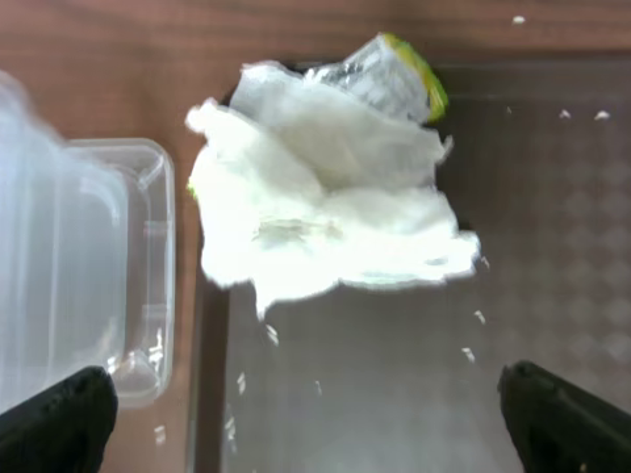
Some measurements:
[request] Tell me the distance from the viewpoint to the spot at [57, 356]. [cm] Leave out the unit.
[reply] 22.8
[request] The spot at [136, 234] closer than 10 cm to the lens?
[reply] no
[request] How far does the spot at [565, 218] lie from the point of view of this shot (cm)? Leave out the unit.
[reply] 22.1
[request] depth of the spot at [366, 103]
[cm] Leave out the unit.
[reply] 20.6
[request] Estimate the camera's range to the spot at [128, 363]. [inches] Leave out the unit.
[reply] 8.9
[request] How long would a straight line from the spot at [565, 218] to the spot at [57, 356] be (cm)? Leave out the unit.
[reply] 28.0
